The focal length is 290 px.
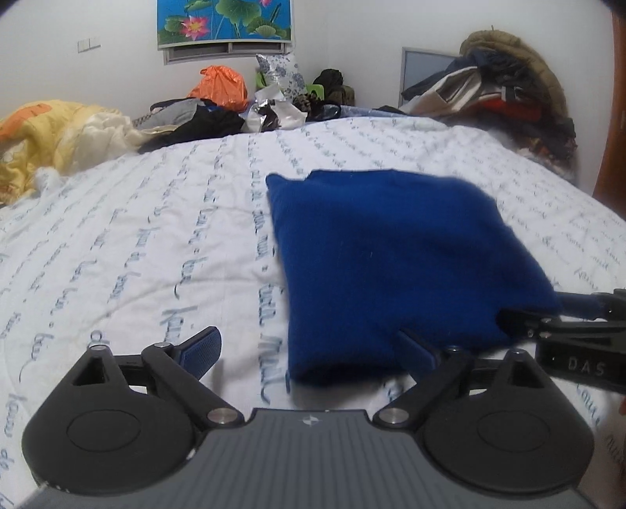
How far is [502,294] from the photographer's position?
0.170 metres

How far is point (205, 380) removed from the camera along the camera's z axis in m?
0.148

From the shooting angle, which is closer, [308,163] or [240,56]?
[308,163]

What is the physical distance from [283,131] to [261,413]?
0.707 meters

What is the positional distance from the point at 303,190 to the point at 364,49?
2750mm

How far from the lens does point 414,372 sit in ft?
0.381

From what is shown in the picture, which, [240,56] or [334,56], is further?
[334,56]

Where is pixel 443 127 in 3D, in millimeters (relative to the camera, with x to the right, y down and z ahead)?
(395, -397, 731)

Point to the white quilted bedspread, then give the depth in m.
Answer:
(137,243), 0.266 m

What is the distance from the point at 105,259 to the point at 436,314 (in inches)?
11.55

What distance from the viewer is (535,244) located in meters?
0.259

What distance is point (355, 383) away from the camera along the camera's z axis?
0.483ft

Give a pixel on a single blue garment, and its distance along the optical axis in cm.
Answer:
[391, 270], 17.9 cm

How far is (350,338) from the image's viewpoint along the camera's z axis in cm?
13.6

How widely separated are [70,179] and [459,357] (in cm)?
72.7

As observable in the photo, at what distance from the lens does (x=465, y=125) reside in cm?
137.0

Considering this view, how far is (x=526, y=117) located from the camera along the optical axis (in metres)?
1.160

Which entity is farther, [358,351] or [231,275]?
[231,275]

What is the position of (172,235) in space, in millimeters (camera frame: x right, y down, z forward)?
(-139, -28, 276)
